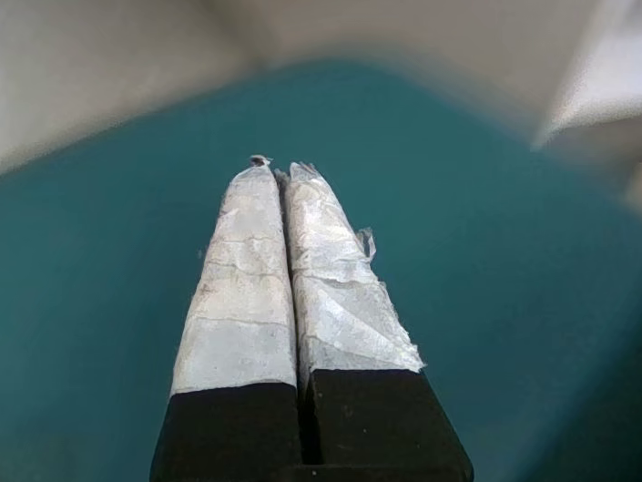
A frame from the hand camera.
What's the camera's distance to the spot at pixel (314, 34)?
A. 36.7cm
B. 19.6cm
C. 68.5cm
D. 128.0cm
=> D. 128.0cm
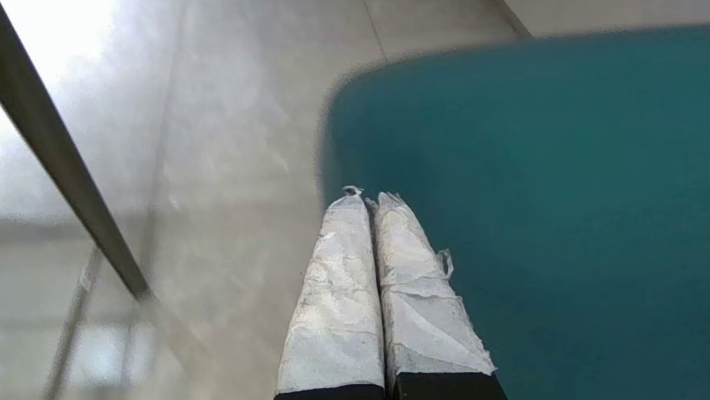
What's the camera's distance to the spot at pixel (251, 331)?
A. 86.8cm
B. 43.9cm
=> A. 86.8cm
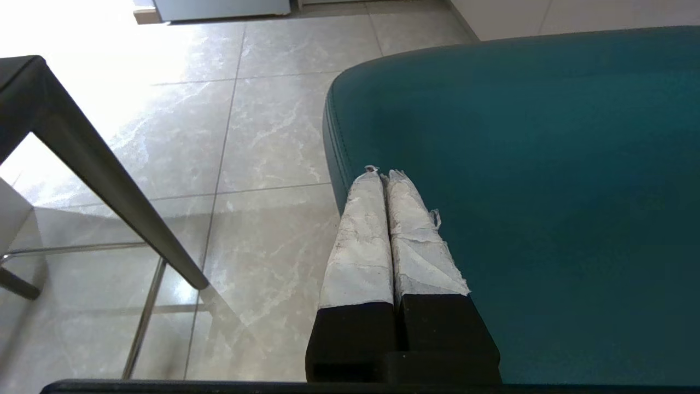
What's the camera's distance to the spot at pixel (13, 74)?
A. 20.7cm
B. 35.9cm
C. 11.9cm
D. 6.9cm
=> B. 35.9cm
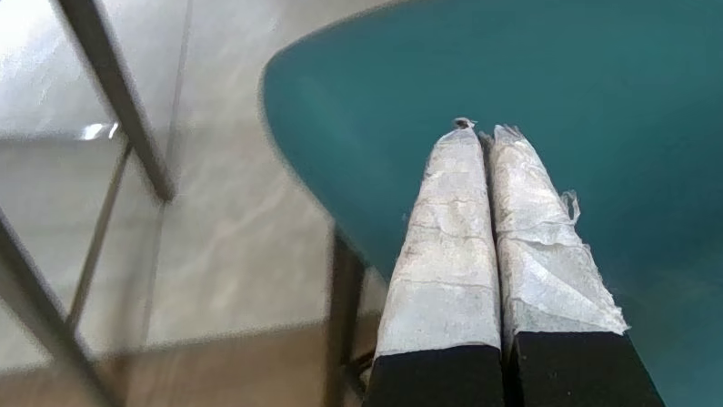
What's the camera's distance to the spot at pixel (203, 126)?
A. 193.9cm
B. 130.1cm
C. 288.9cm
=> B. 130.1cm
